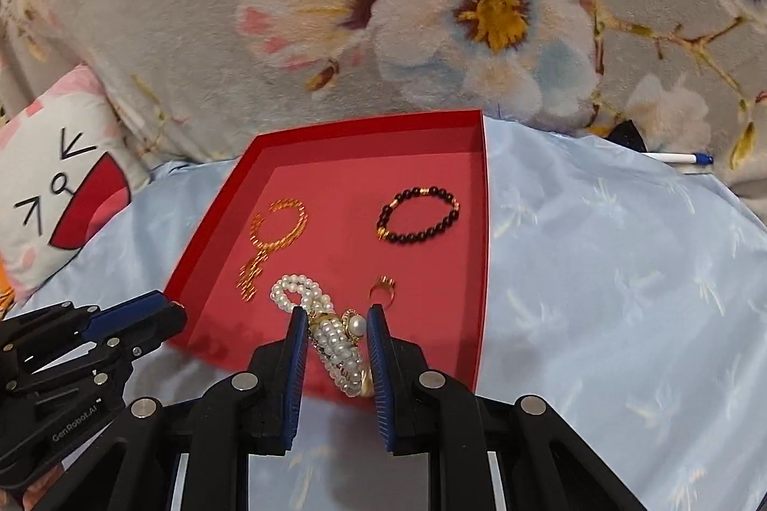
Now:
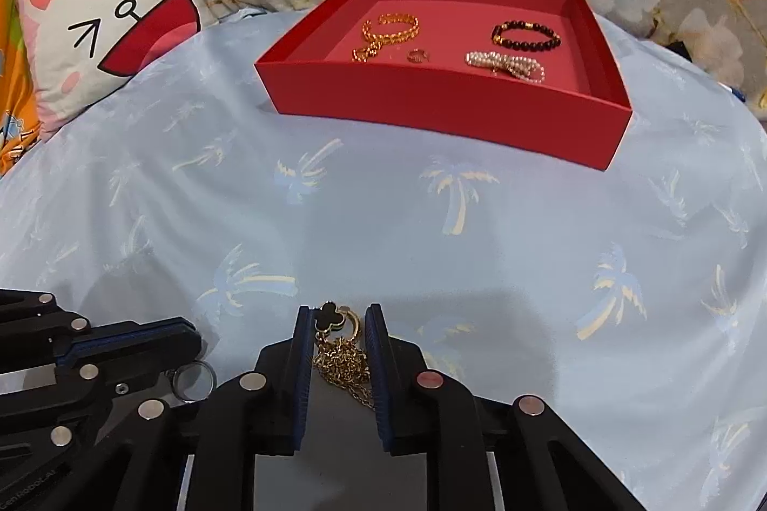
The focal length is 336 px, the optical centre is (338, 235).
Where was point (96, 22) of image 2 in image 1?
[37, 199]
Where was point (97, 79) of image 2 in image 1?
[50, 254]
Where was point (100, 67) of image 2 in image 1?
[50, 244]
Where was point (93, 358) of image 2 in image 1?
on the gripper
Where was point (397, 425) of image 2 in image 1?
on the gripper
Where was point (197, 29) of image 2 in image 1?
[128, 197]
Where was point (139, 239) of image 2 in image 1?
hidden
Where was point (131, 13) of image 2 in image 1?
[65, 188]
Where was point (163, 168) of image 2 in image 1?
hidden
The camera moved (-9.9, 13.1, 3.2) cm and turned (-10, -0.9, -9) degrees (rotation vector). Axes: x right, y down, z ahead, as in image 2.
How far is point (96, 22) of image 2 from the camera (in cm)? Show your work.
Match in image 1: (37, 199)
Lens distortion: too large to triangulate
Depth by eye ≈ 34.2 cm
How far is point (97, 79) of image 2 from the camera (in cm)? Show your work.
Match in image 1: (50, 254)
Lens distortion: too large to triangulate
Depth by eye ≈ 38.8 cm
